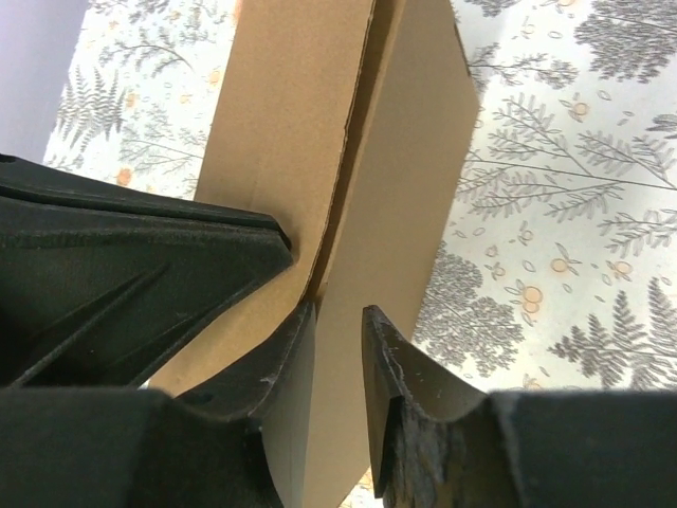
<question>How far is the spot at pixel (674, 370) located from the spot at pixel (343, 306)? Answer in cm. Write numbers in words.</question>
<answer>twenty-one centimetres</answer>
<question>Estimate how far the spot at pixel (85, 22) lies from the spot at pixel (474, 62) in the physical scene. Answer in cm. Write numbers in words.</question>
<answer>forty-six centimetres</answer>
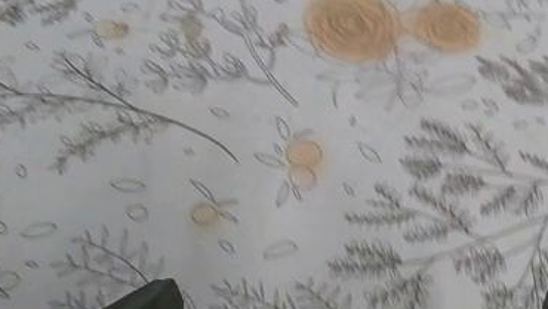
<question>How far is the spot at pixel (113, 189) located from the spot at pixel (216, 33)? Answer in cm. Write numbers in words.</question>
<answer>eight centimetres</answer>
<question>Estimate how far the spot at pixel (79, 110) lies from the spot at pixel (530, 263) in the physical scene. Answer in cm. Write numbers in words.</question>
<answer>seventeen centimetres</answer>
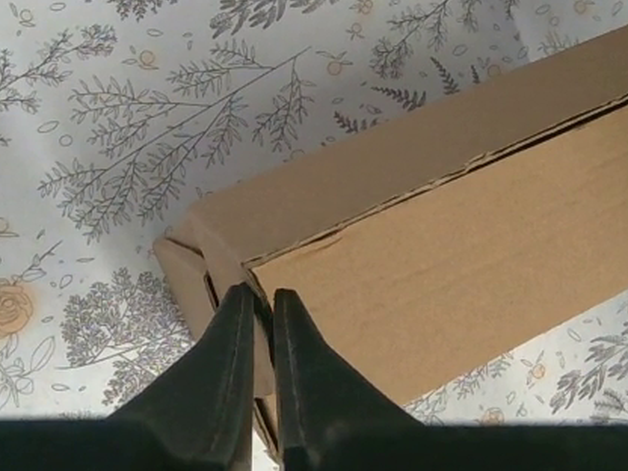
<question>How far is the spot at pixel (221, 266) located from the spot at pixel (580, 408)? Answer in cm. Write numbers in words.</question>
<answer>thirty-five centimetres</answer>
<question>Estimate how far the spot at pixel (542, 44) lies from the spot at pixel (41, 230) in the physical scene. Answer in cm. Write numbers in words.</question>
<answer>thirty-three centimetres</answer>
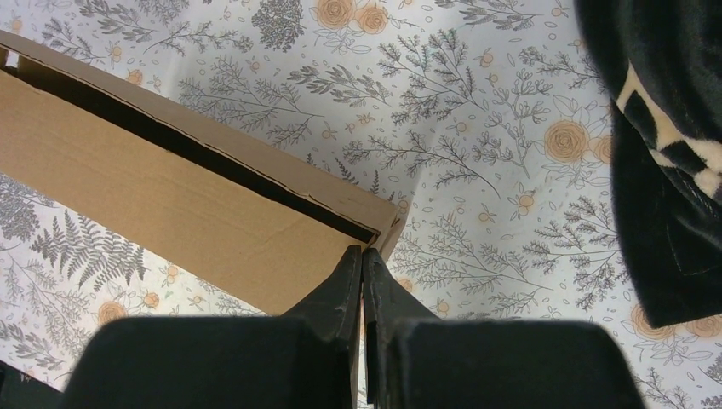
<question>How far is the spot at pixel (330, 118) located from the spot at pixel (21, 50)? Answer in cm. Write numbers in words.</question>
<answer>twenty-three centimetres</answer>
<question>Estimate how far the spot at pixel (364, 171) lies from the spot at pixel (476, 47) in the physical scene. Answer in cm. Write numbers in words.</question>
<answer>sixteen centimetres</answer>
